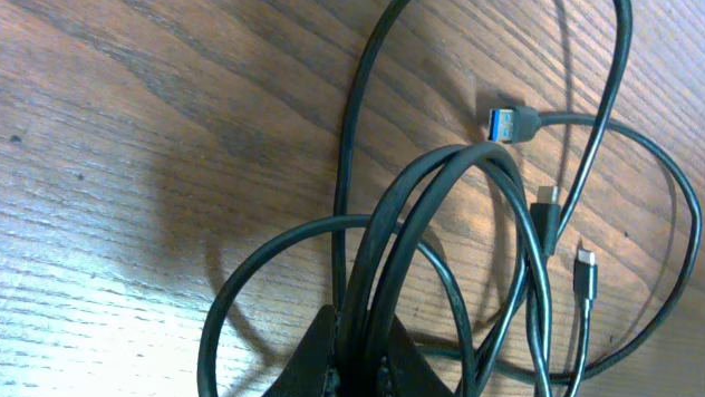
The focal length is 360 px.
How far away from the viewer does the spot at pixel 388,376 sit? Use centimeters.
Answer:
6.2 cm.
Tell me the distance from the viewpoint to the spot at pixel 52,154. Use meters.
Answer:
0.096 m.
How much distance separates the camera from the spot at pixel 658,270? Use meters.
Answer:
0.222 m.
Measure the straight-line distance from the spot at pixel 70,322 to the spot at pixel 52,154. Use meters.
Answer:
0.048 m.
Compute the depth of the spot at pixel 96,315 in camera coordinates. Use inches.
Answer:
4.1 in.
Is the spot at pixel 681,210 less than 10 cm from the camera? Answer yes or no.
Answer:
No.
